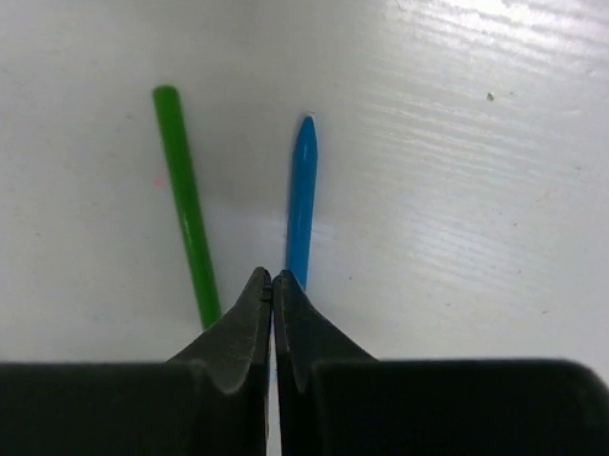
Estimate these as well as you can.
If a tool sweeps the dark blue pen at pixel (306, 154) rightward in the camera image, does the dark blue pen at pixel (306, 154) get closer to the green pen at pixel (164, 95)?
no
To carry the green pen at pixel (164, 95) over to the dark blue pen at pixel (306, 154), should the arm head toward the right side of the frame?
yes
